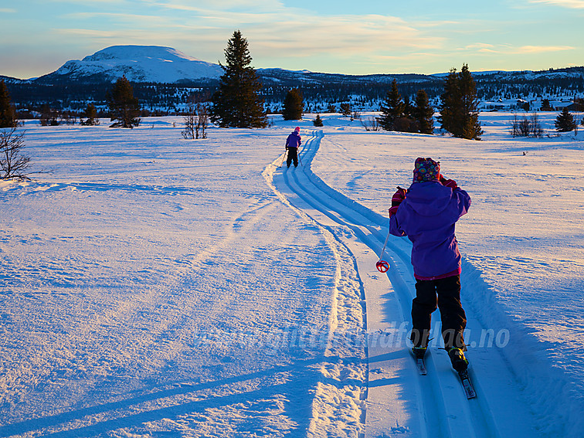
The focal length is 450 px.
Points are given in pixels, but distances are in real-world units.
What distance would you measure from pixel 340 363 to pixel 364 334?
20.7 inches

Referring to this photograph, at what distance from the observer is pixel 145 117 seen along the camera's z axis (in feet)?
195

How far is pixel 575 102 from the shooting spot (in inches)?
3023

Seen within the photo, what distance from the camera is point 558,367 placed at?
3.17 metres

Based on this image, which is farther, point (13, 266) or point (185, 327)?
point (13, 266)

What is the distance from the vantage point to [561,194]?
10322mm

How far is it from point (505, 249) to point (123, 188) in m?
8.81

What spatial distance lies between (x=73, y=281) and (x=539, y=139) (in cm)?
3536

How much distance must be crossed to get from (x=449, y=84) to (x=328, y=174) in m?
35.6

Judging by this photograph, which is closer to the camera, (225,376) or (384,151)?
(225,376)

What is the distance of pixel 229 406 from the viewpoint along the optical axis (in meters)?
2.90

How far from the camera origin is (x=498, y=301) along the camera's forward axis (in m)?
4.34

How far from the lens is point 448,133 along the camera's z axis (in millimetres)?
46465

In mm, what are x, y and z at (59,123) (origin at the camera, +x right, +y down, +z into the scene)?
(-22858, -9431, 43333)

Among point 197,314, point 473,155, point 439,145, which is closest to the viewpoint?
point 197,314

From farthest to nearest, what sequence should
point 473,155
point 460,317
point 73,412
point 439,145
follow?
point 439,145 → point 473,155 → point 460,317 → point 73,412

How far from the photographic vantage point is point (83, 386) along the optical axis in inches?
120

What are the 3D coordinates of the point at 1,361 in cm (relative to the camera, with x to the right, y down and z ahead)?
(-220, 108, 333)

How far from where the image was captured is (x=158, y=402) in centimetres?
291

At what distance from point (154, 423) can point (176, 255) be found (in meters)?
3.52

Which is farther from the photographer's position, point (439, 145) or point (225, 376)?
point (439, 145)

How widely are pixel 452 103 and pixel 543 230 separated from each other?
133ft

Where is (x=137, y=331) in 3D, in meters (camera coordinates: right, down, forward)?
(-1.36, 0.98, 3.88)
